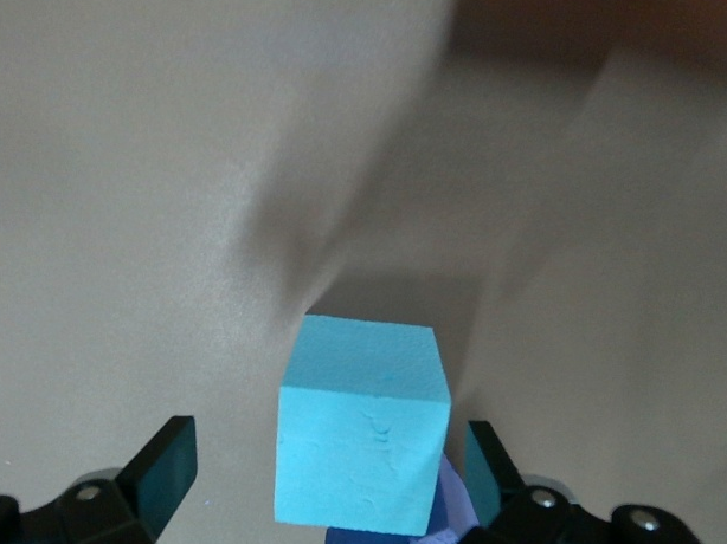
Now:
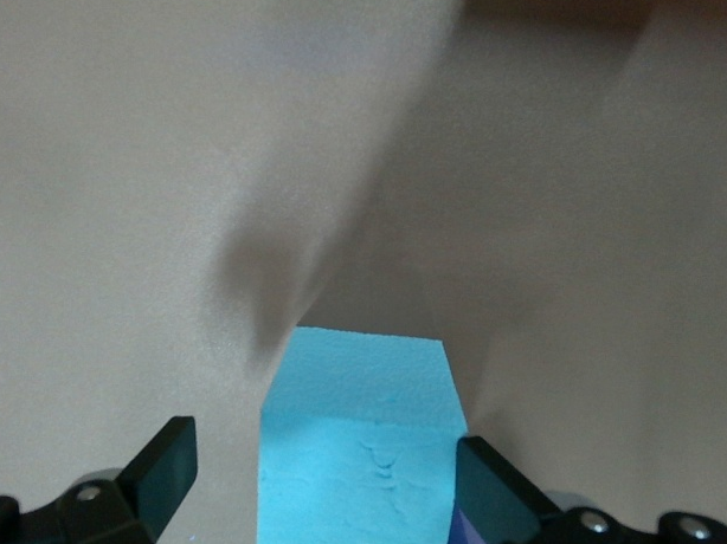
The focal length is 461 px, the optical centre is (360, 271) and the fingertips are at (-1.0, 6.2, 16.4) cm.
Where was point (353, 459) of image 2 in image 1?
[356, 427]
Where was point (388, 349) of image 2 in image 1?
[386, 335]
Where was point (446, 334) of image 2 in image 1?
[436, 321]
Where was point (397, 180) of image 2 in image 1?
[392, 188]
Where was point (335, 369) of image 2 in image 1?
[340, 352]
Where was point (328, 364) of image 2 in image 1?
[334, 348]
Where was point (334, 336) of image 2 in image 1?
[339, 323]
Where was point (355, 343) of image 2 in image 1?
[357, 329]
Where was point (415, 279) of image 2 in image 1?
[408, 273]
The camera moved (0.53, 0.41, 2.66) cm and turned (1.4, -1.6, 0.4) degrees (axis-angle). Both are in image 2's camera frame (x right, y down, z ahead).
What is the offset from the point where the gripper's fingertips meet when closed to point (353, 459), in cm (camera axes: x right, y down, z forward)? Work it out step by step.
In image 1: (356, 427)
Lens distortion: small
Corrected for the turn = (356, 427) rotated by (-1.4, 1.6, -0.4) degrees = (370, 440)
Parallax in y = 440 - 459 = -19 px
Pixels from centre = 440 - 271 = 169 px
Depth = (focal length * move down - pixels from centre * move ahead) / parallax = (461 * 0.41 - 169 * 2.66) / (-19) = (189.01 - 449.54) / (-19) = -260.53 / (-19) = 13.7 cm
Right of the camera = (x - centre x) * depth / focal length = (353 - 360) * 13.7 / 461 = -0.2 cm
Down from the camera = (y - centre y) * depth / focal length = (459 - 271) * 13.7 / 461 = 5.6 cm
Offset = (right, down, depth) - fingertips = (-0.2, 5.6, 13.7) - (-1.0, 6.2, 16.4) = (0.8, -0.6, -2.7) cm
Would closing now pinch that exact spot? maybe
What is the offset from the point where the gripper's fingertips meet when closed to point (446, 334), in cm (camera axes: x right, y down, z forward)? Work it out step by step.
In image 1: (436, 321)
Lens distortion: small
Corrected for the turn = (436, 321) rotated by (-1.4, 1.6, -0.4) degrees = (450, 332)
Parallax in x = 450 - 446 = 4 px, too small to triangulate
Estimated depth ~ 18.2 cm
Right of the camera = (x - centre x) * depth / focal length = (446 - 360) * 18.2 / 461 = 3.4 cm
Down from the camera = (y - centre y) * depth / focal length = (334 - 271) * 18.2 / 461 = 2.5 cm
Offset = (right, down, depth) - fingertips = (3.4, 2.5, 18.2) - (-1.0, 6.2, 16.4) = (4.4, -3.7, 1.8) cm
Would closing now pinch that exact spot? no
